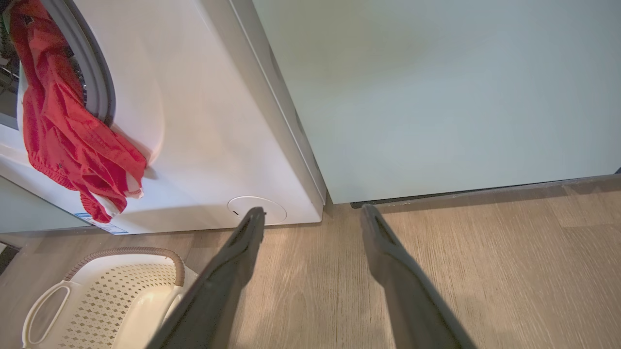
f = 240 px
| more remote of the point at x=339, y=104 and the point at x=196, y=44 | the point at x=339, y=104 |
| camera-nearest of the point at x=255, y=70 and the point at x=267, y=200 | the point at x=255, y=70 |
| closest between the point at x=257, y=115 and the point at x=134, y=150 | the point at x=257, y=115 |
| the point at x=546, y=77 depth estimate | 21 centimeters |
